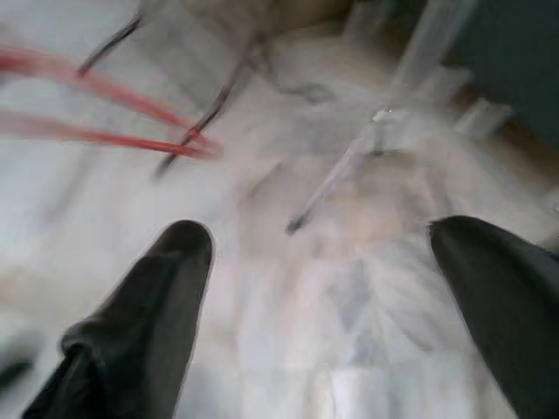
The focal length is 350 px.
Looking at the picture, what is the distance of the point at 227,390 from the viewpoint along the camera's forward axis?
29.46 inches

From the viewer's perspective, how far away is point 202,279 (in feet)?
0.30

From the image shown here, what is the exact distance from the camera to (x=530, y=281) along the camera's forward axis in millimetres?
68

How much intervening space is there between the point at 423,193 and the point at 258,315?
2.180 feet

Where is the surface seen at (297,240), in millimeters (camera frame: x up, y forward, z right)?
(-93, 949, 47)

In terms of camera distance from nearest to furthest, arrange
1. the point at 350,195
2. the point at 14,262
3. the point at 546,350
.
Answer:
the point at 546,350
the point at 14,262
the point at 350,195

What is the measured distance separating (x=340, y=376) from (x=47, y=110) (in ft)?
3.36

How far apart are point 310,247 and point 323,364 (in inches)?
11.27

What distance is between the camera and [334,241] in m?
0.97

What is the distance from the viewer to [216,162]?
39.59 inches

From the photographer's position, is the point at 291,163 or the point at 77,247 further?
the point at 291,163

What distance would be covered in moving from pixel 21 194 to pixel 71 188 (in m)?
0.11

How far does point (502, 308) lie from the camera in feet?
0.25

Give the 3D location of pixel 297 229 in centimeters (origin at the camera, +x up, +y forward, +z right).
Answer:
(-6.4, 96.4, 4.7)

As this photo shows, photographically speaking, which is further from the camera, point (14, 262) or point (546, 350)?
point (14, 262)

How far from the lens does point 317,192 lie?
102.0 centimetres

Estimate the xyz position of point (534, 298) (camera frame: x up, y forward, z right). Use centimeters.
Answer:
(-1.8, 6.7, 4.8)

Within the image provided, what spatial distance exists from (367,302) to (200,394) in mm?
450

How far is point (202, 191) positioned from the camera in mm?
950

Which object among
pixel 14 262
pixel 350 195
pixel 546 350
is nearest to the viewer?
pixel 546 350

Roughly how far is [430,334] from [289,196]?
515mm

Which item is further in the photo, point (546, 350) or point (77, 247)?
point (77, 247)

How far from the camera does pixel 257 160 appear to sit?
1044mm
